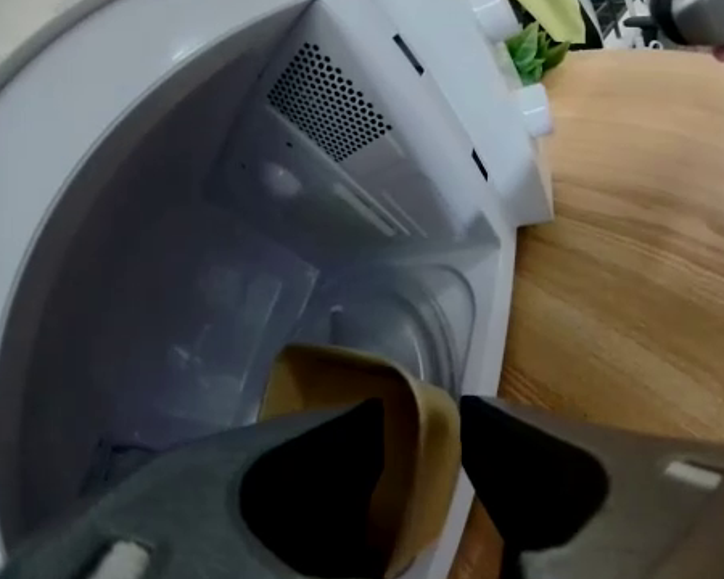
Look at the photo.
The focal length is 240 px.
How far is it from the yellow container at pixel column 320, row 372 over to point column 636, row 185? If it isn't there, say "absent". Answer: 31.0 cm
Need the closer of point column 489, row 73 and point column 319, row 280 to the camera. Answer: point column 489, row 73
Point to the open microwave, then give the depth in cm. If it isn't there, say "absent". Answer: column 391, row 63, 8.4 cm
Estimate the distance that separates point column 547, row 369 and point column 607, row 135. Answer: 26.0 cm
